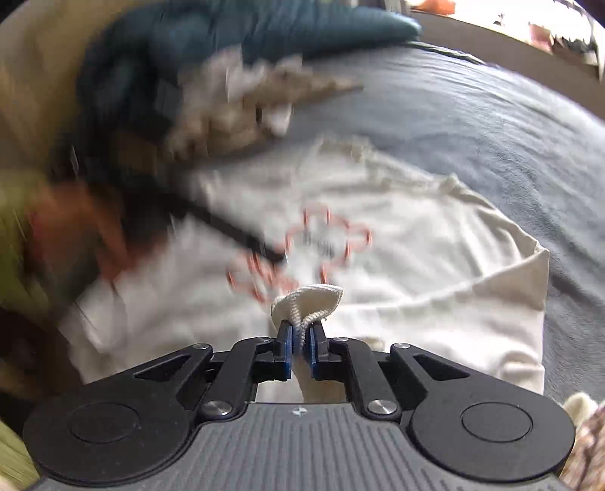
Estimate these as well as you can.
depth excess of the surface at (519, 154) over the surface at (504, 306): 14.9 cm.
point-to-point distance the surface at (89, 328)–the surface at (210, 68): 75.1 cm.
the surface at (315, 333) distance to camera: 11.3 cm.
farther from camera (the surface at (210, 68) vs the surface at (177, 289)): The surface at (210, 68).
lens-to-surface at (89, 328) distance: 35.9 cm.
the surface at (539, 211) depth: 34.5 cm.
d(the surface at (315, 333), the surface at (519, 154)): 60.4 cm.
